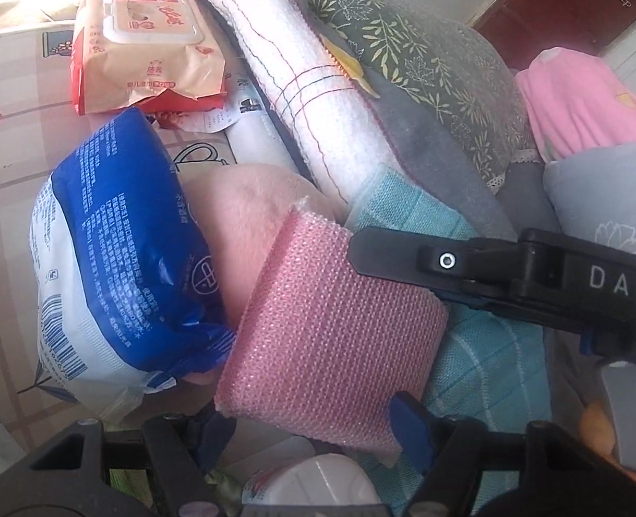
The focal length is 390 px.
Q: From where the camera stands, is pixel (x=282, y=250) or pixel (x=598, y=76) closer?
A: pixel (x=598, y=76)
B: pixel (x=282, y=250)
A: B
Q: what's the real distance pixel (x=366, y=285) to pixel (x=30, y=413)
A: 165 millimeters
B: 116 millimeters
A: A
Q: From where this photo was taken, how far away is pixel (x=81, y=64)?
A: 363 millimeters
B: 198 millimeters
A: B
